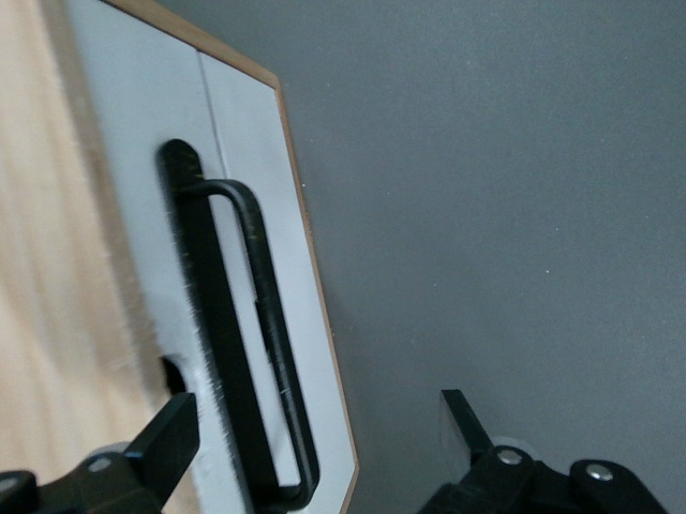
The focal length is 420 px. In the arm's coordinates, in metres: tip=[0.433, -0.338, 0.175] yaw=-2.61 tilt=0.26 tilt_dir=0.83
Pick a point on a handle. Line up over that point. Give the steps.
Handle: at (270, 311)
Spot straight below the gripper: (389, 299)
Gap right in the picture ~ -0.028 m
Gap up in the picture ~ 0.036 m (as if seen from straight overhead; perspective puts the point's pixel below the landing spot)
Picture right, in the arm's axes = (cos(yaw), sin(yaw)) = (cos(-2.61), sin(-2.61)) = (-0.862, -0.507)
Picture up, in the arm's axes = (-sin(yaw), cos(yaw)) = (0.507, -0.862)
Move = gap right * picture right + gap up * picture up = -0.028 * (-0.862, -0.507) + 0.036 * (0.507, -0.862) = (0.042, -0.017) m
Goal = tip + move = (0.433, -0.338) + (0.042, -0.017) = (0.475, -0.355) m
Length of the move = sqrt(0.042**2 + (-0.017)**2) = 0.045 m
Already lined up (within 0.02 m)? 0.045 >= 0.02, so no
